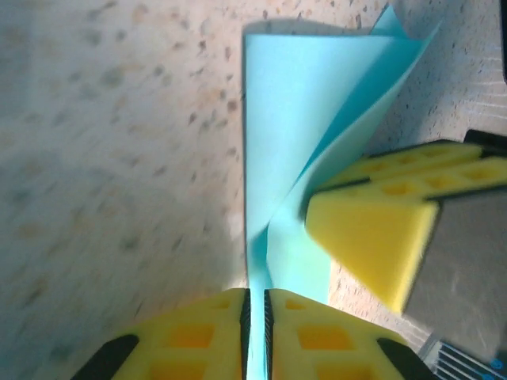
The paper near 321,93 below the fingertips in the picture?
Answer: No.
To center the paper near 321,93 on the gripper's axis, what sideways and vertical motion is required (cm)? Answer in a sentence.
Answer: It's 2.0 centimeters to the right and 5.6 centimeters up in the gripper's frame.
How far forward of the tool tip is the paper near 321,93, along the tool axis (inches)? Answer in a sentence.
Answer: Ignoring sideways offset, the paper near 321,93 is ahead of the fingertips along the gripper's pointing direction by 1.4 inches.
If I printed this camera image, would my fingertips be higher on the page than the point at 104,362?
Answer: Yes.
